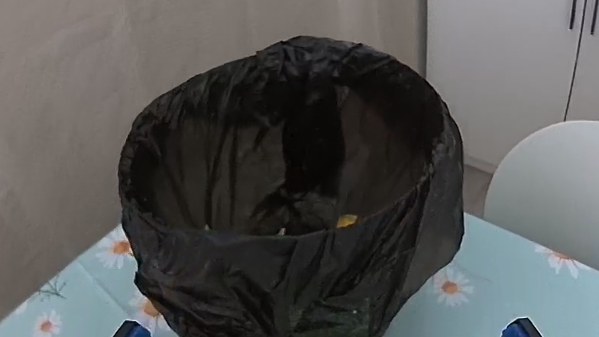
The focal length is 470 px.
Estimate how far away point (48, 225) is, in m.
0.663
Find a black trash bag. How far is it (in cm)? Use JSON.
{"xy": [289, 189], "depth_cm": 50.2}
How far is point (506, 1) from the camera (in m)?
1.213
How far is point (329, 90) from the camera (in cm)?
41.2
